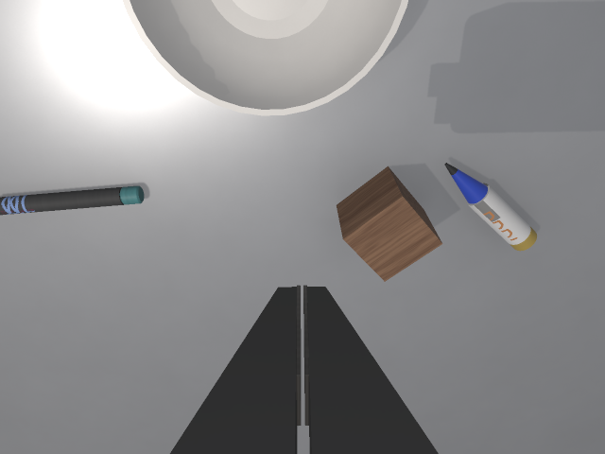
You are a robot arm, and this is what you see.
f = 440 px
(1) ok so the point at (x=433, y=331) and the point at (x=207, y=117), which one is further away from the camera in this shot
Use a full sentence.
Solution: Out of the point at (x=433, y=331) and the point at (x=207, y=117), the one further from the camera is the point at (x=433, y=331).
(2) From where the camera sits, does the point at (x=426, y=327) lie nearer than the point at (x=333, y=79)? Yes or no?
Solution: No.
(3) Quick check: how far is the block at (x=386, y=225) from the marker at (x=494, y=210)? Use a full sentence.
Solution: Taking depth into account, the block at (x=386, y=225) and the marker at (x=494, y=210) are 77 mm apart.
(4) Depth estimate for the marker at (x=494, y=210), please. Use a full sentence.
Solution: From where the picture was taken, the marker at (x=494, y=210) is about 277 mm away.
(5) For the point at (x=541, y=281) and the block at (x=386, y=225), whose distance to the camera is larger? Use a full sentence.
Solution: Of the pair the point at (x=541, y=281) and the block at (x=386, y=225), the one farther out is the point at (x=541, y=281).
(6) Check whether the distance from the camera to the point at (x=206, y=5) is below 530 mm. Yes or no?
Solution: Yes.
